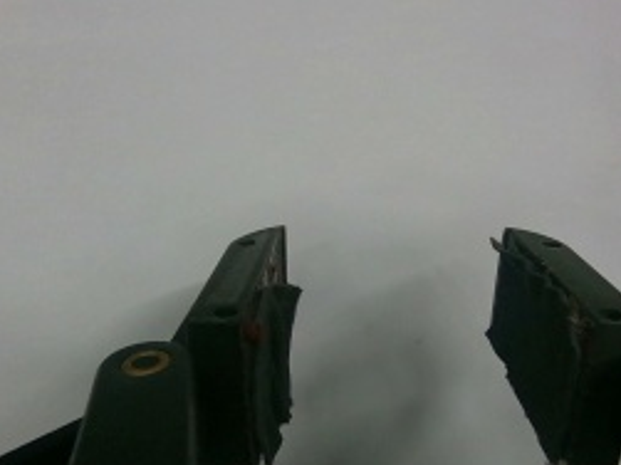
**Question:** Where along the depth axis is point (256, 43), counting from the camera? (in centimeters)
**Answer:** 18.2

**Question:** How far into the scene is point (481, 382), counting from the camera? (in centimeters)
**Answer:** 12.2

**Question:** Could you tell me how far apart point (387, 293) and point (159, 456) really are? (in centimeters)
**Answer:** 8.5

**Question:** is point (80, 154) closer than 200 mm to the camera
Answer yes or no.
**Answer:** yes

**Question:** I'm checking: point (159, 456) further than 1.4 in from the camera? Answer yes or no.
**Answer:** yes

